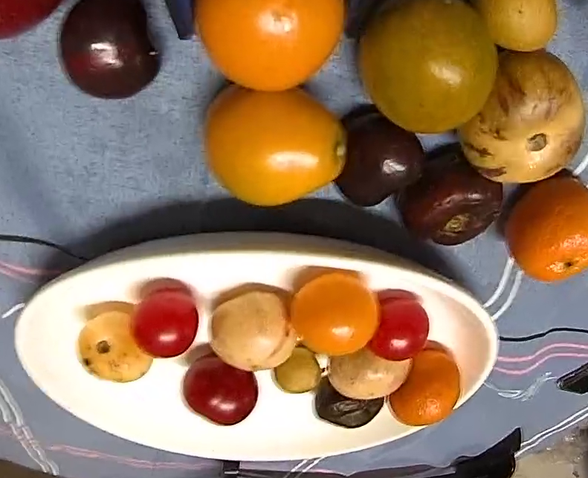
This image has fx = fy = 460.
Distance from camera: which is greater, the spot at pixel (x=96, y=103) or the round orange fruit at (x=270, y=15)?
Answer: the spot at pixel (x=96, y=103)
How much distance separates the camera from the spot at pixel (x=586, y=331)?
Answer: 293 millimeters
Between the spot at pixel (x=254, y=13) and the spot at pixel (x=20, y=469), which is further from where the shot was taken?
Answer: the spot at pixel (x=20, y=469)
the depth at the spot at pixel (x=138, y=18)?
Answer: 104 millimeters
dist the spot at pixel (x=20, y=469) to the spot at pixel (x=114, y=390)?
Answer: 930 millimeters
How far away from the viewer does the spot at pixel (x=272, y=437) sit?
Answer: 325 millimeters
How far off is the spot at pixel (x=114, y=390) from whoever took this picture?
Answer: 274 millimeters
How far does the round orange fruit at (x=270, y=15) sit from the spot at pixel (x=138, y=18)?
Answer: 40 millimeters
